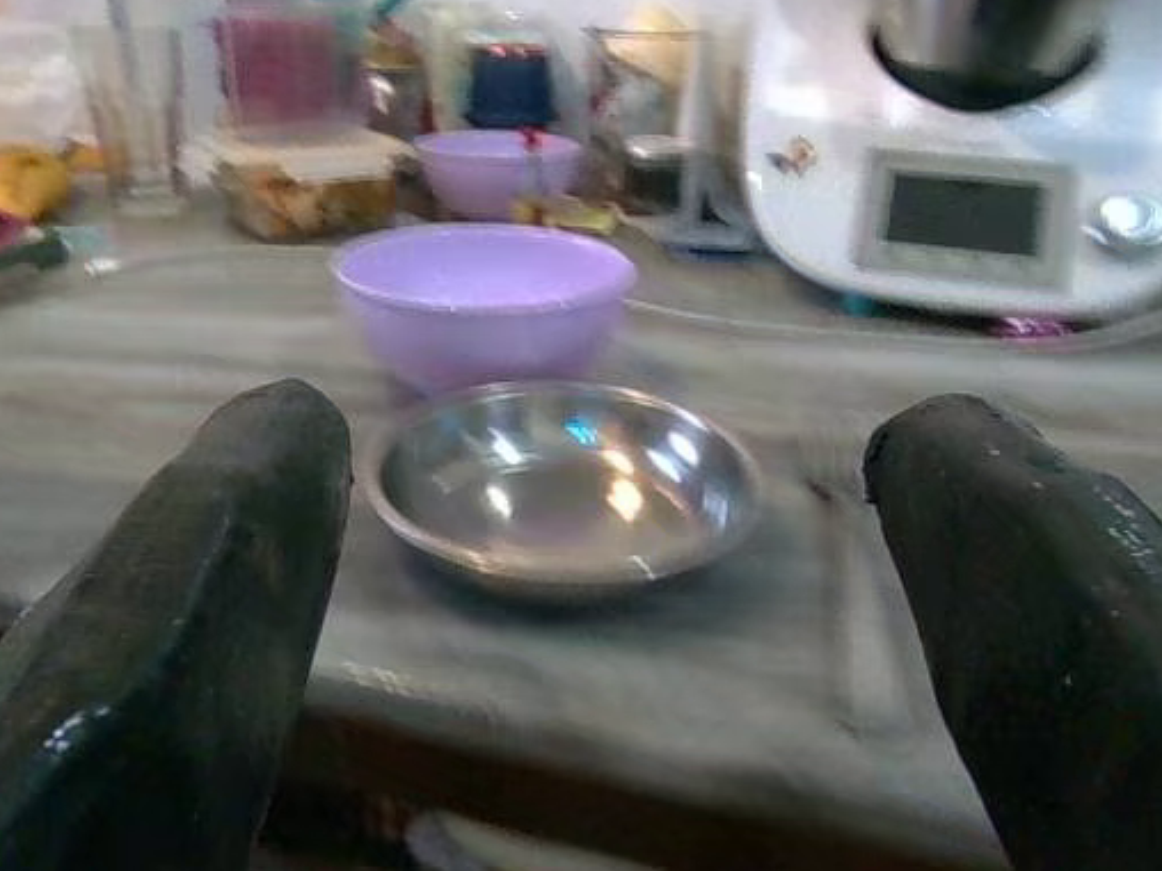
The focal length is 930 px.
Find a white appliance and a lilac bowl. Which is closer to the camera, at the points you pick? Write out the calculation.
White appliance: pixel (1073, 202), depth: about 55.5 cm
Lilac bowl: pixel (504, 275), depth: about 50.0 cm
Depths: 50.0 < 55.5
Closer to the camera: lilac bowl
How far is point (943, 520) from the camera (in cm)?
8.6
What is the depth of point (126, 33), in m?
0.77
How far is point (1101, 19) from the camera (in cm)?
59.6
